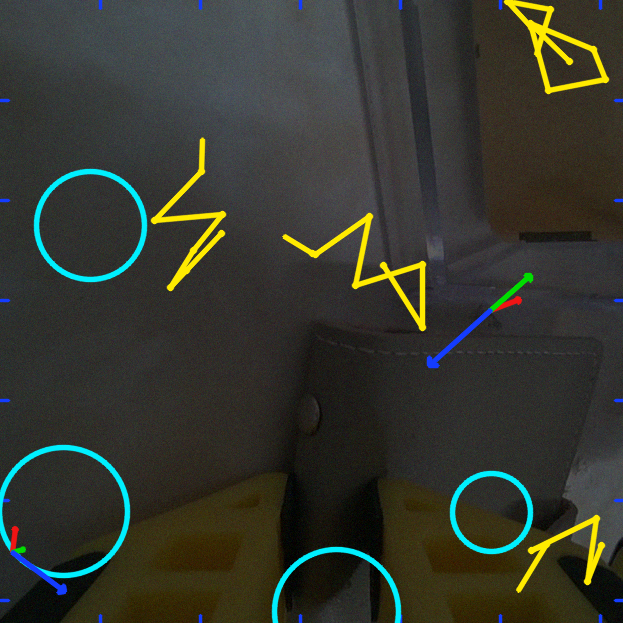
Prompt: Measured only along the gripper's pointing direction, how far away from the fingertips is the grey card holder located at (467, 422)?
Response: About 0.007 meters along the axis.

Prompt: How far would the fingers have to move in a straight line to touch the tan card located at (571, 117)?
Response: About 0.080 meters straight-line.

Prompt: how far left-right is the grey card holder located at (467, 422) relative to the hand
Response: Approximately 0.025 meters to the right.

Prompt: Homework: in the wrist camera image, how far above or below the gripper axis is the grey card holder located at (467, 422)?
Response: Estimate: 0.013 meters up.

